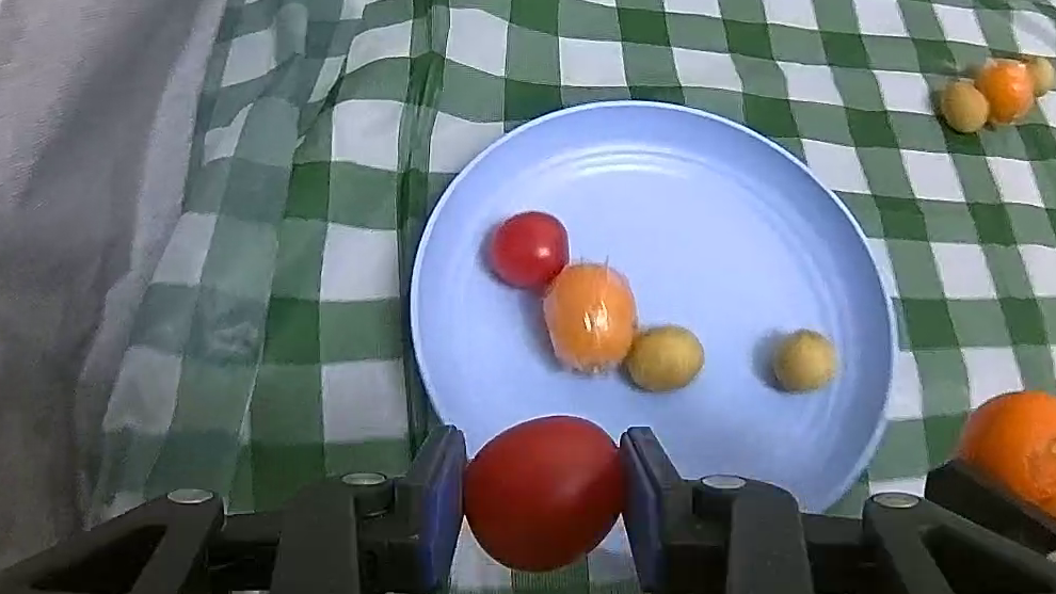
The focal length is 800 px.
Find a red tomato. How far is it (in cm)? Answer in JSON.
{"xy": [529, 246], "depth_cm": 30.7}
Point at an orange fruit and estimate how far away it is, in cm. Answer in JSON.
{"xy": [1022, 438], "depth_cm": 15.9}
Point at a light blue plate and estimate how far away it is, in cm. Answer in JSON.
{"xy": [731, 246], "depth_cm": 33.9}
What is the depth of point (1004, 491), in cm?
15.1
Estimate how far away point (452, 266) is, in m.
0.312
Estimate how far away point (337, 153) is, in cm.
32.1
